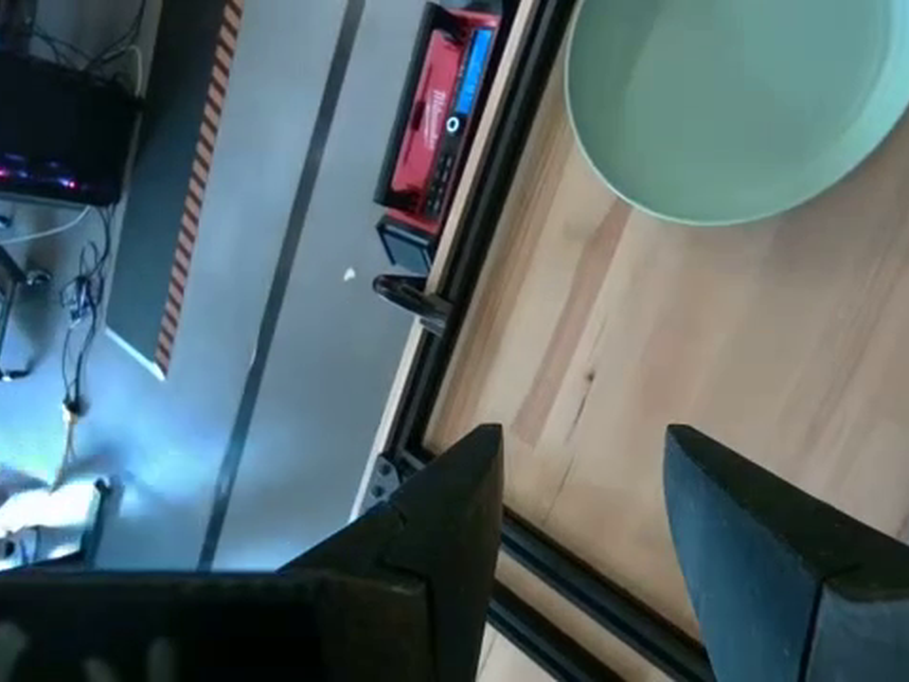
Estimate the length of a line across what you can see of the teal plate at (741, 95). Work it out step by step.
Actual span ~ 18.2 cm
Opposite edges: (570, 112), (902, 112)
Span in the image = 902 - 570 = 332 px
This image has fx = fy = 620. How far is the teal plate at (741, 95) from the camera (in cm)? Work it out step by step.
Distance = focal length * actual span / span in the image = 620 * 18.2 / 332 = 34.0 cm
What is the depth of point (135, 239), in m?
2.459
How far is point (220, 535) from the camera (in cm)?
219.3
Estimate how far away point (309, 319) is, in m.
1.896
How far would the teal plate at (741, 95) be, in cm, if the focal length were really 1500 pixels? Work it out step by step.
Distance = focal length * actual span / span in the image = 1500 * 18.2 / 332 = 82.2 cm
